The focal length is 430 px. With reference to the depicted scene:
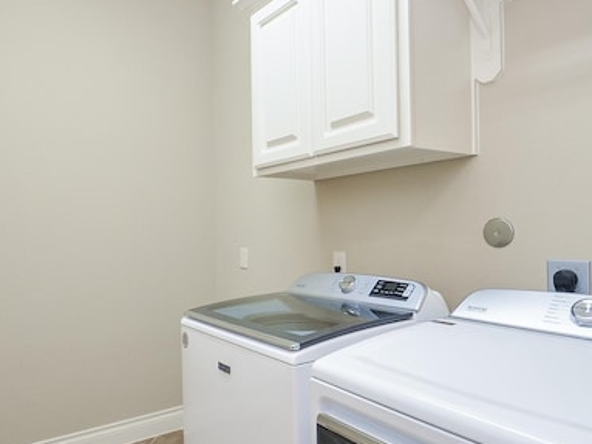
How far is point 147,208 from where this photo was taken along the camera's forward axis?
8.31 feet

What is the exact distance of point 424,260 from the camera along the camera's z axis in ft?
5.33

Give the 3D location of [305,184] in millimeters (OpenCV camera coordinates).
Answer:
(31, -175, 2120)

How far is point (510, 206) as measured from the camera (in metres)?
1.40

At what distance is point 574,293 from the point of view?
122 cm

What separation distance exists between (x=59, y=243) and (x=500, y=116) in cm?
209

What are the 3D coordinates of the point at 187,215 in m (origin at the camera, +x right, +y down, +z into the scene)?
(-0.70, -0.04, 2.70)

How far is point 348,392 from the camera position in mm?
854

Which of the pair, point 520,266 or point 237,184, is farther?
point 237,184

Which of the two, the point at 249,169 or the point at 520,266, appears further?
the point at 249,169

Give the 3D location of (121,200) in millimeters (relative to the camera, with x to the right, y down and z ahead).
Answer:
(-1029, -126, 2437)

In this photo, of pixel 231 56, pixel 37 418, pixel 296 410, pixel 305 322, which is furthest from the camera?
pixel 231 56

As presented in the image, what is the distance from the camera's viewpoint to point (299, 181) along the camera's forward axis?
2.15 m

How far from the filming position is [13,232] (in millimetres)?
2070

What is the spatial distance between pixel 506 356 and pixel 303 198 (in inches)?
52.4

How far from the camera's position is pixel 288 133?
167 cm

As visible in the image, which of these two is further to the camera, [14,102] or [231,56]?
[231,56]

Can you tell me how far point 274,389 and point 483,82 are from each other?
1.12 meters

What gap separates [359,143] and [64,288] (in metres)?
1.78

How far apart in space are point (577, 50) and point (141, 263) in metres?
2.18

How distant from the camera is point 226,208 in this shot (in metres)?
2.69

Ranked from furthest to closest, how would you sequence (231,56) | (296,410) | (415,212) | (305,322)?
(231,56) → (415,212) → (305,322) → (296,410)

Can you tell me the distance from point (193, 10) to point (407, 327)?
246cm
